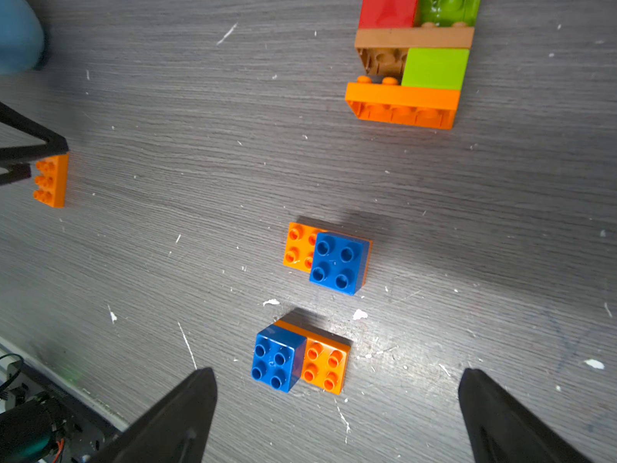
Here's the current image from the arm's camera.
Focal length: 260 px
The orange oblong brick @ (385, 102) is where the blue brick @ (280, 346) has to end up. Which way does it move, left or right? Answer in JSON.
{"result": "right"}
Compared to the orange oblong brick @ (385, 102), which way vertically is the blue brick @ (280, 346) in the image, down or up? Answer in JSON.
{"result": "down"}
